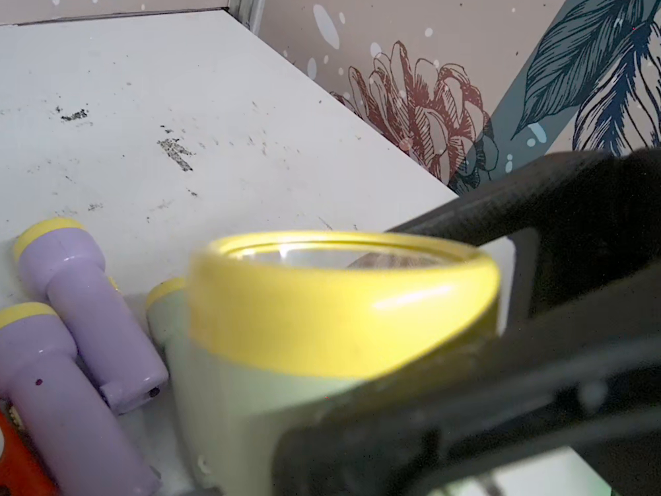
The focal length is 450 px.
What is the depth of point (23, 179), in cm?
34.8
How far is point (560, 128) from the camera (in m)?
0.55
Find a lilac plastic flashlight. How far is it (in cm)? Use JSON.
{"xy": [58, 253], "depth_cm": 27.2}
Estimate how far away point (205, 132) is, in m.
0.47
